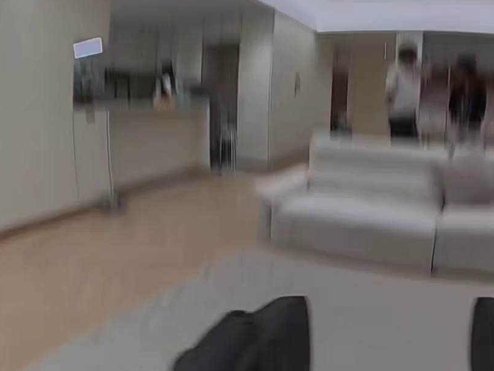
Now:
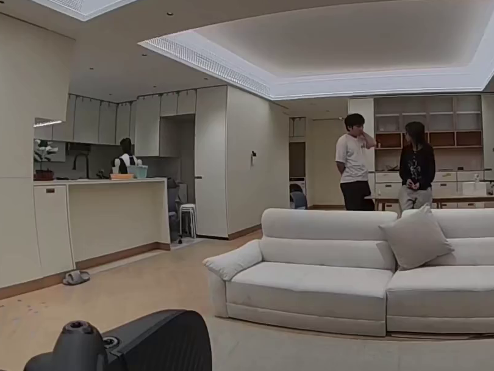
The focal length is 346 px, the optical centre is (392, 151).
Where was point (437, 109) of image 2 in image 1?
[487, 50]
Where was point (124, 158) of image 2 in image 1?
[165, 82]
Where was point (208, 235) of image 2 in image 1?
[249, 163]
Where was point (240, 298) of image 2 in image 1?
[285, 229]
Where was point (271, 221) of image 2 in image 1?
[319, 152]
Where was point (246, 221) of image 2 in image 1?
[287, 149]
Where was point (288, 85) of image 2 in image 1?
[336, 16]
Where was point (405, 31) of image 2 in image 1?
out of view
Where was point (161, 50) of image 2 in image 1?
out of view
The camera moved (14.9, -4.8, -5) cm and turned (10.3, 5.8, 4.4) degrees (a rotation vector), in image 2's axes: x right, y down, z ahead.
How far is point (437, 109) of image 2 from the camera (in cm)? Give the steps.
In image 1: (487, 50)
Lens distortion: too large to triangulate
Estimated depth ≈ 603.5 cm
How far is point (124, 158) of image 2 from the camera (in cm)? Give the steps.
In image 1: (165, 82)
Lens distortion: too large to triangulate
Estimated depth ≈ 430.1 cm
